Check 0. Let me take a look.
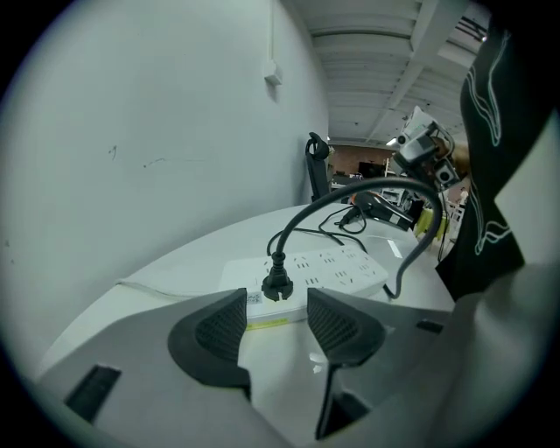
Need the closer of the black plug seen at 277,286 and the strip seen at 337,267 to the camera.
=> The black plug
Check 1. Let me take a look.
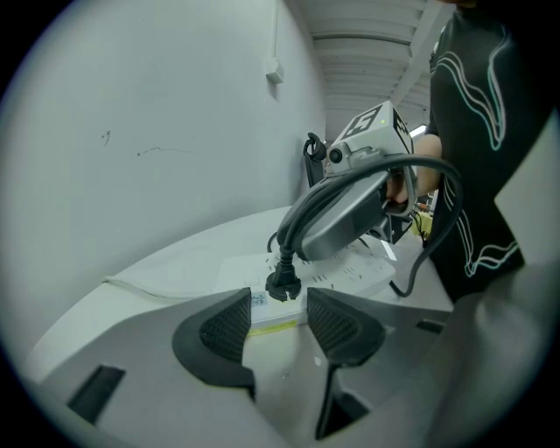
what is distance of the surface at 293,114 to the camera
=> 675 mm
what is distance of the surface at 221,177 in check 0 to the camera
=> 351 mm
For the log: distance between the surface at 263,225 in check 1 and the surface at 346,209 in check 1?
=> 273 mm
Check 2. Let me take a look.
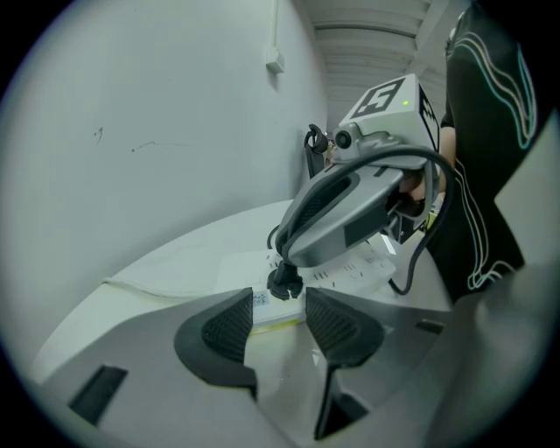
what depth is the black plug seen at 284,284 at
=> 111 mm
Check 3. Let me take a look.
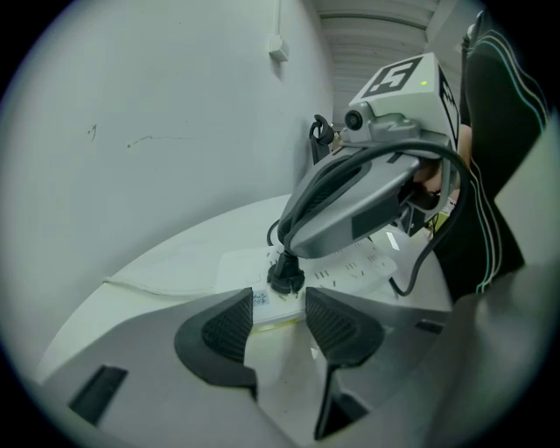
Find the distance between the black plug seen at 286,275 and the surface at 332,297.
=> 45 mm
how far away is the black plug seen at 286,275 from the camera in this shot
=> 112 mm
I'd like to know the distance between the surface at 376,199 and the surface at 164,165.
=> 315 mm
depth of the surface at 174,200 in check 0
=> 242 mm
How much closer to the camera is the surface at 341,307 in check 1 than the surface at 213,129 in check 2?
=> 200 mm
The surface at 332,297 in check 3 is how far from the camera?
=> 79 mm
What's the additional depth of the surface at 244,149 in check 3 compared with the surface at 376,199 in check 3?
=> 309 mm
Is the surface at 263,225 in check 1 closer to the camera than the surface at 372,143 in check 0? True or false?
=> True
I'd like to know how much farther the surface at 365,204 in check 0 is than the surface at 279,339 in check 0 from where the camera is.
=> 326 mm
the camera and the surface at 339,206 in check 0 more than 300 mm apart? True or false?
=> True
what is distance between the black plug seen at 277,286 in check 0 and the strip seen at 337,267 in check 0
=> 92 mm
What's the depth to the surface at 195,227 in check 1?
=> 296 mm
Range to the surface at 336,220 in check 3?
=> 72 mm
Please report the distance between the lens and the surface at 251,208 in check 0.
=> 511 mm
